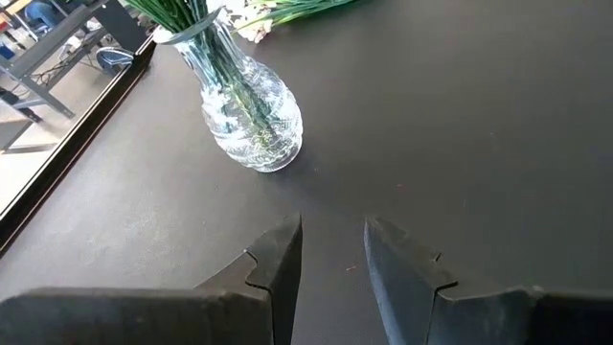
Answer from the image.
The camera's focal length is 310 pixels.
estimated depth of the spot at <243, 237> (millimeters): 243
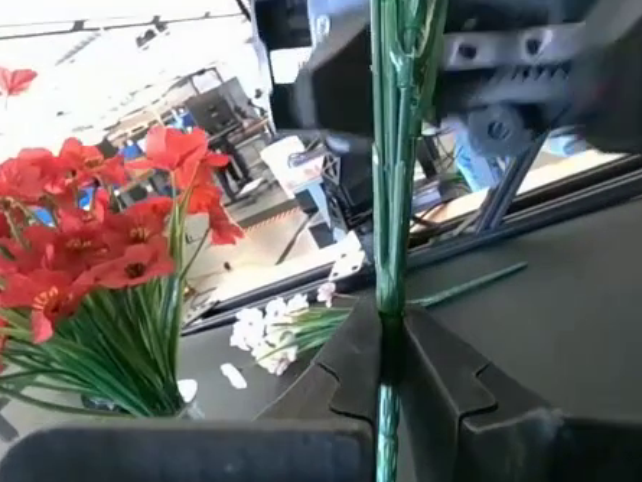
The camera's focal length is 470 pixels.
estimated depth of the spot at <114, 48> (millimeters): 4396
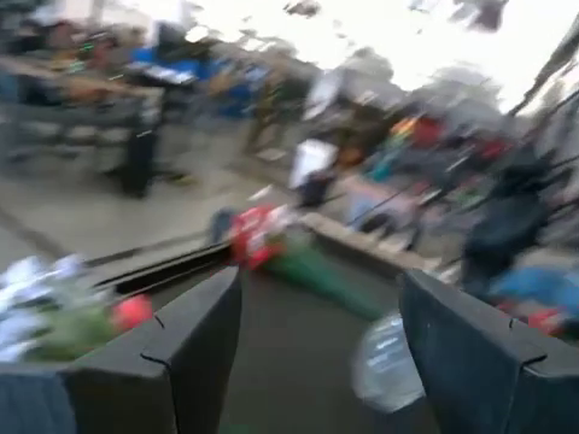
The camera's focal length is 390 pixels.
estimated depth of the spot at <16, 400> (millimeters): 34
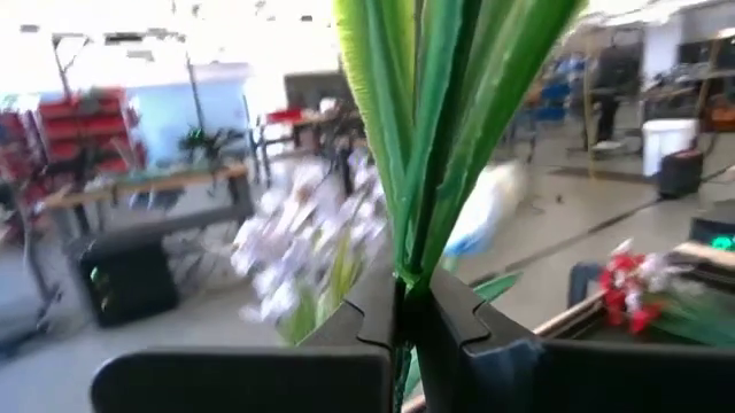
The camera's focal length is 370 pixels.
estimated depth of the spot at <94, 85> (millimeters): 3152
